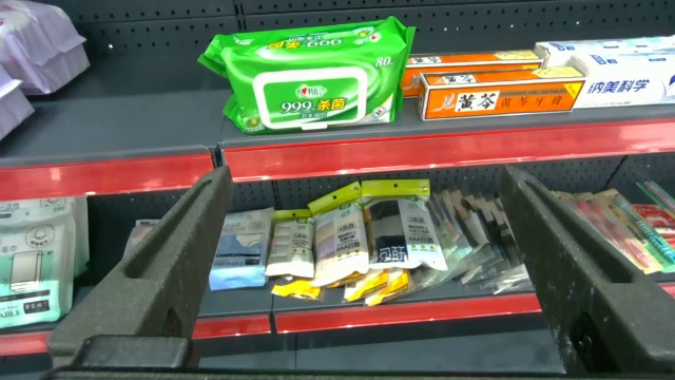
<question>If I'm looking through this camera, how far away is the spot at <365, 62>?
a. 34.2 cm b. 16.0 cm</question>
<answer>a</answer>
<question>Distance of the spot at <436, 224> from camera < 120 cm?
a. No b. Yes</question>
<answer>b</answer>
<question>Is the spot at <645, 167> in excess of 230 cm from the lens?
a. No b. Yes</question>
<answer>a</answer>
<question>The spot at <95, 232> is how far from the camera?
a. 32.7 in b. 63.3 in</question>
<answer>a</answer>
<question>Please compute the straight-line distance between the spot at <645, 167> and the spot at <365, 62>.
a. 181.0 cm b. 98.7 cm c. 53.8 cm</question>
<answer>b</answer>
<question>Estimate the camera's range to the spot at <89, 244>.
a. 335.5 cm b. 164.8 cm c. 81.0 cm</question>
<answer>c</answer>
